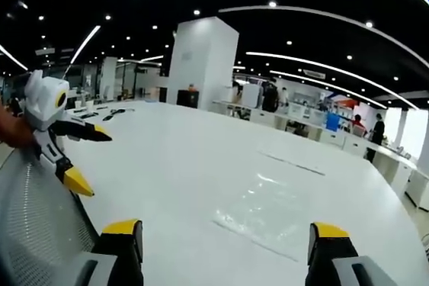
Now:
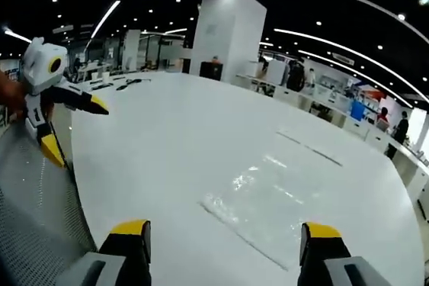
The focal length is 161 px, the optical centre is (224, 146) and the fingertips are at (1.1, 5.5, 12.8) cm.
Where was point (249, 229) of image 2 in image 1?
[259, 235]
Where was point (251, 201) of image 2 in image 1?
[256, 213]
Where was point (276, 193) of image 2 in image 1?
[275, 205]
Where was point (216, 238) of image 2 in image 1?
[233, 246]
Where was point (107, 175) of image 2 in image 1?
[116, 202]
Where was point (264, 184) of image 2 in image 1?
[261, 199]
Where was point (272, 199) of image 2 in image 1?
[272, 210]
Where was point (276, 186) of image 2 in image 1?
[273, 199]
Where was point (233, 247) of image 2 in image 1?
[250, 251]
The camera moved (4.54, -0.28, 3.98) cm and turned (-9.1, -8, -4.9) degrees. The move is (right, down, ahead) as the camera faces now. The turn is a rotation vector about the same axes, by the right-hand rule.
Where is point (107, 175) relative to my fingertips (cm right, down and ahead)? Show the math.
In image 1: (116, 202)
Lens distortion: too large to triangulate
Depth by eye ≈ 23.6 cm
Right of the camera ≈ -21.7 cm
Down from the camera ≈ 5.3 cm
From the fingertips = (right, down, depth) - fingertips = (-21.7, 5.3, 23.6) - (1.1, 5.5, 12.8) = (-22.8, -0.2, 10.8) cm
Would the fingertips close on that exact spot? no
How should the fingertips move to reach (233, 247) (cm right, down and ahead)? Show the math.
In image 1: (250, 251)
Lens distortion: large, but it mostly cancels out here
Without the rotation = (250, 251) rotated by (9.1, 8, 4.9) degrees = (263, 223)
Disparity in x = 263 - 233 = 30 px
Pixels from centre = 263 - 224 = 39 px
Depth = (focal length * move right - pixels from centre * move ahead) / disparity = (161 * 4.54 - 39 * 3.98) / 30 = (730.94 - 155.22) / 30 = 575.72 / 30 = 19.2 cm
Right of the camera ≈ 1.2 cm
Down from the camera ≈ 14.0 cm
From the fingertips = (right, down, depth) - fingertips = (1.2, 14.0, 19.2) - (1.1, 5.5, 12.8) = (0.1, 8.5, 6.4) cm
Would the fingertips close on that exact spot? no
